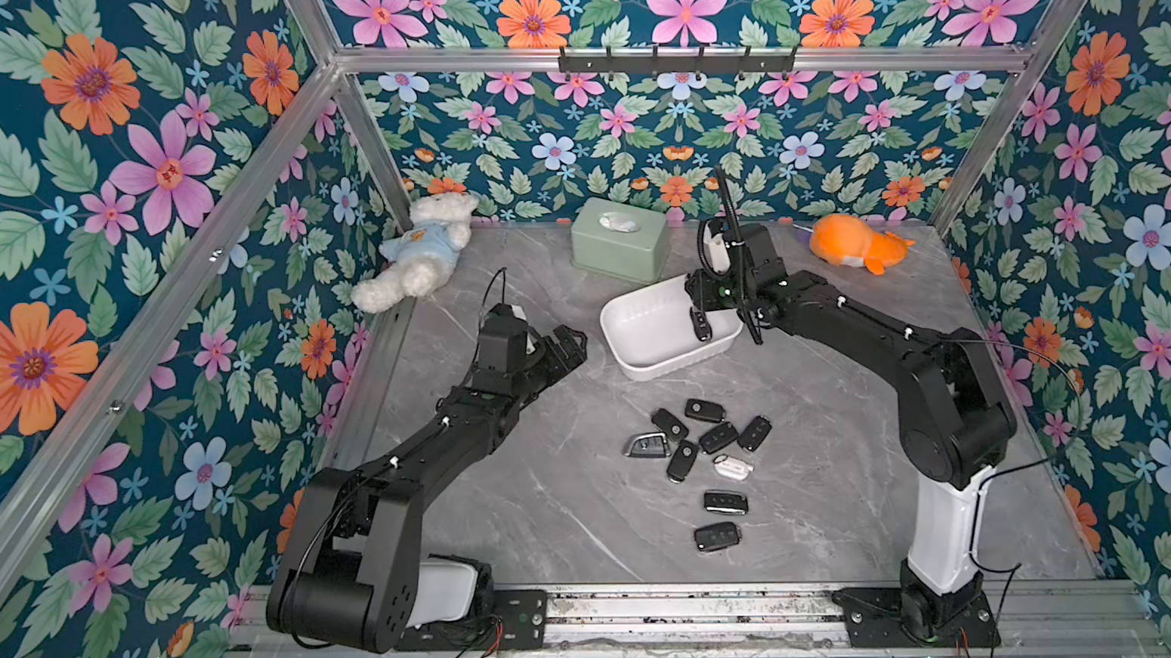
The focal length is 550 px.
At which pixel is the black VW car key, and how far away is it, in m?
(681, 461), 0.888 m
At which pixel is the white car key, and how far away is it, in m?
(736, 469), 0.875 m
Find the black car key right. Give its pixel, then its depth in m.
(754, 434), 0.909 m
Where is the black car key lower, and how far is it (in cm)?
(720, 501), 83.8 cm
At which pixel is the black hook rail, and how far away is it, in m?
(610, 62), 0.938 m
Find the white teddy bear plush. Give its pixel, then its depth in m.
(419, 261), 0.974 m
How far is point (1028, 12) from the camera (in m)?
0.90
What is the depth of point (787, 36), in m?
0.94
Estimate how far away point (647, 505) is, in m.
0.85
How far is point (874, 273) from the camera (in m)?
1.11
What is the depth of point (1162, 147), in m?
0.73
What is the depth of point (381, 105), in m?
1.04
